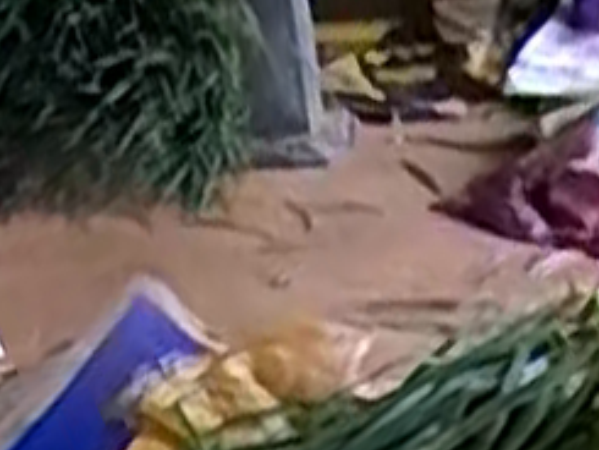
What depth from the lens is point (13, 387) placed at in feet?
4.454

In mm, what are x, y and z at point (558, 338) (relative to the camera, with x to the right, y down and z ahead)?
(197, 88, 1295)

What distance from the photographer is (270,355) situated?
138.9cm

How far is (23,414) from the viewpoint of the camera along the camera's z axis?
4.196 feet

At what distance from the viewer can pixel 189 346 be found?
1.428m

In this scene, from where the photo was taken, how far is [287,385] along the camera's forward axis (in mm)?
1385

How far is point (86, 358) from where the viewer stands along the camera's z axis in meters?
1.357

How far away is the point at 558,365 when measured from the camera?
4.127 feet

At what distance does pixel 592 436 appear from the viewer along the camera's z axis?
119.2 centimetres

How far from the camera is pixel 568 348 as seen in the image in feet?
4.198
